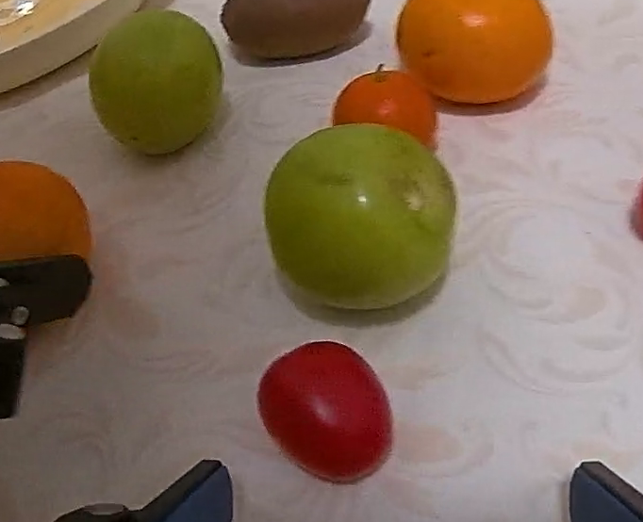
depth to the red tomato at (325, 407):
162 millimetres
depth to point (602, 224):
222 millimetres
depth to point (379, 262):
181 millimetres
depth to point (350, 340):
202 millimetres
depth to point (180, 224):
246 millimetres
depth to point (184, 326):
214 millimetres
